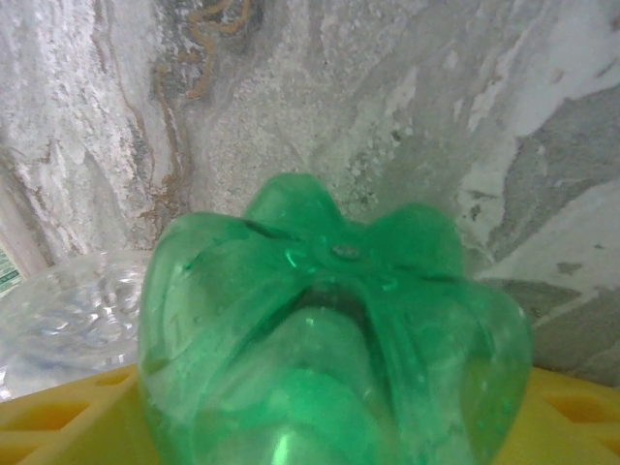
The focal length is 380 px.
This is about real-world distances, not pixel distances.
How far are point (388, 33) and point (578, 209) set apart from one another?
4.9 cm

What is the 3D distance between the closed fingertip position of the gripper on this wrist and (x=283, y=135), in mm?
60

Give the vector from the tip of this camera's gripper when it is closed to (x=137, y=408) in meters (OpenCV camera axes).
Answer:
(-0.037, 0.000, -0.017)

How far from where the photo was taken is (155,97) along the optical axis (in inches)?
4.47

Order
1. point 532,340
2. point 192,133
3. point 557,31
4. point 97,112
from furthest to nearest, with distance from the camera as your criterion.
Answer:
point 97,112
point 192,133
point 532,340
point 557,31

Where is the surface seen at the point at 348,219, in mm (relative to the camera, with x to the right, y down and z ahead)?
(9, -3, 94)

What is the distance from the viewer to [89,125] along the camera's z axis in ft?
0.447

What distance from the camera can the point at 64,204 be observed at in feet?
0.552

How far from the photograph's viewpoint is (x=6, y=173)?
0.187 metres

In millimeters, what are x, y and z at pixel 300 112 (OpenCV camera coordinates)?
(-3, -29, 90)

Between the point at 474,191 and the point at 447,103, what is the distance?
0.060ft

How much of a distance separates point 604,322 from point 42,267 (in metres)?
0.222

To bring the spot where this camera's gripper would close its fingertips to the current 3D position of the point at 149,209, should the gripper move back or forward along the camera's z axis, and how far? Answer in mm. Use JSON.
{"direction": "forward", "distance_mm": 42}

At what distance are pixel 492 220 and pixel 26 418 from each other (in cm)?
9.5

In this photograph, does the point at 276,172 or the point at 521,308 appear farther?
the point at 276,172

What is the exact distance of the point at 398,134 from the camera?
0.080 m

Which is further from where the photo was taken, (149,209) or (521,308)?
(149,209)

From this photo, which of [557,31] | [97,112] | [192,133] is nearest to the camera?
[557,31]

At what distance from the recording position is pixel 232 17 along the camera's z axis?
90 mm

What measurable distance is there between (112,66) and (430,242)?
11.0cm

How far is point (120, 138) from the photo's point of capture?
130mm

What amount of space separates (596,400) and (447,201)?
4.5cm

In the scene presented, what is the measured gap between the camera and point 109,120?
0.129 meters

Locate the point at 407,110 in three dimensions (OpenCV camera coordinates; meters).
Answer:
(0.020, -0.025, 0.077)

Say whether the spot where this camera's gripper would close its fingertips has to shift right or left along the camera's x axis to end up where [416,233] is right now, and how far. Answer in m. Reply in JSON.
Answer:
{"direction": "right", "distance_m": 0.022}

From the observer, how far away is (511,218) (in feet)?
0.245
